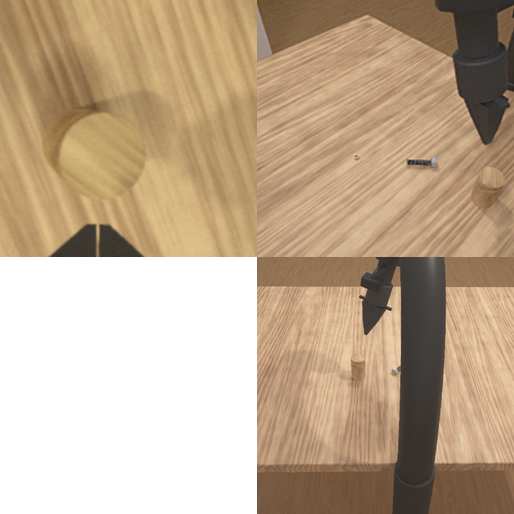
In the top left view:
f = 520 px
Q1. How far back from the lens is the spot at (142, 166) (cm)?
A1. around 24.5 cm

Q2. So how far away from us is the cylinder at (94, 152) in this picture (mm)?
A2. around 238 mm

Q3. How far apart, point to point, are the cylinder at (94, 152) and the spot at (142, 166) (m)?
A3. around 0.024 m

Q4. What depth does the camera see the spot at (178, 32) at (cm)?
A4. around 31.7 cm

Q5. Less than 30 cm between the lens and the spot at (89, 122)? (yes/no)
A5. yes

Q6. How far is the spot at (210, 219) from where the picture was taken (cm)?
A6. around 33.0 cm

